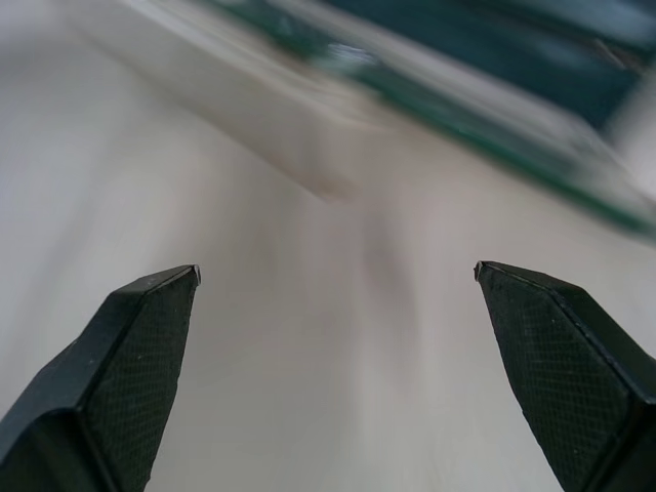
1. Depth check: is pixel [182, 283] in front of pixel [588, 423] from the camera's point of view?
no
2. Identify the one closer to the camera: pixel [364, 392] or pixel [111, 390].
pixel [111, 390]
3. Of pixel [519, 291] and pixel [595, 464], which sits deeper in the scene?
pixel [519, 291]
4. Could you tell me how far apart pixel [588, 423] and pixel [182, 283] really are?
3.2 in
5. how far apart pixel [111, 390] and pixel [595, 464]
2.9 in
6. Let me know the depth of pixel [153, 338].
2.9 in
